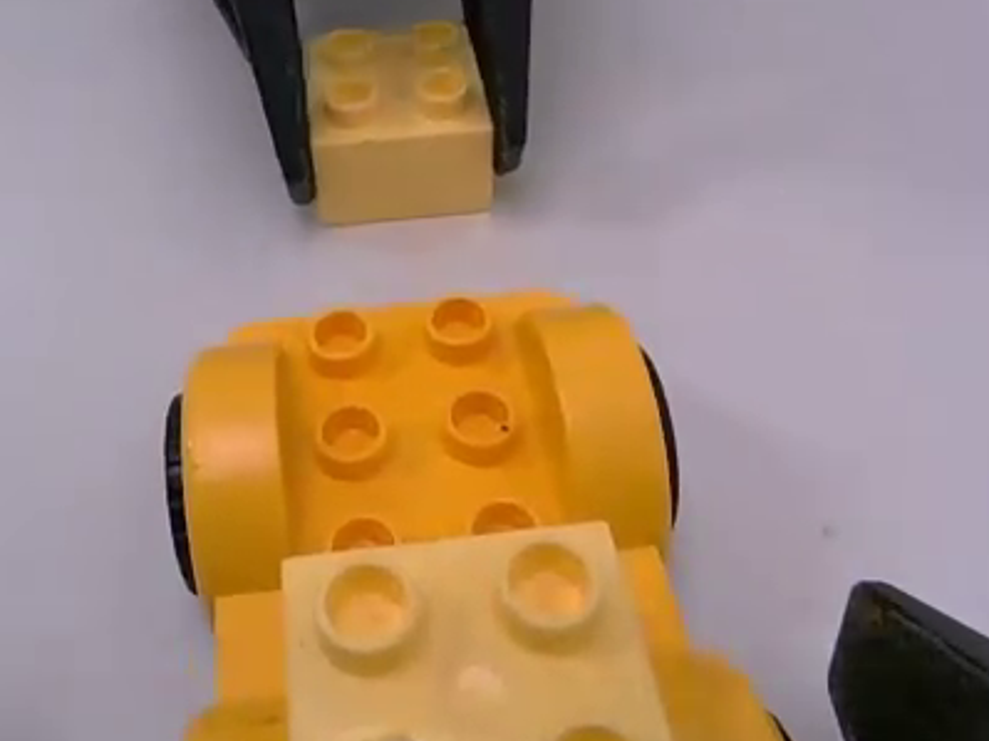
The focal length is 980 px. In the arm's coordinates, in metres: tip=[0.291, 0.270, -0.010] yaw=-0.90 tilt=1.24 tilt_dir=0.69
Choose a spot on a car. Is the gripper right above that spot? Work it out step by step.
Car: pixel (603, 425)
Spot straight below the gripper: (362, 645)
Error right in the image: about 0.028 m
Error up in the image: about 0.025 m
Image right, in the arm's axes = (cos(yaw), sin(yaw)) = (cos(-0.90), sin(-0.90)) = (0.622, -0.783)
Image up, in the arm's axes = (-sin(yaw), cos(yaw)) = (0.783, 0.622)
Move = error right * image right + error up * image up = 0.028 * (0.622, -0.783) + 0.025 * (0.783, 0.622) = (0.037, -0.006) m
Goal = tip + move = (0.291, 0.270) + (0.037, -0.006) = (0.328, 0.264) m
Length of the move = sqrt(0.037^2 + (-0.006)^2) = 0.037 m
Lined up (within 0.02 m)? 0.037 >= 0.02, so no
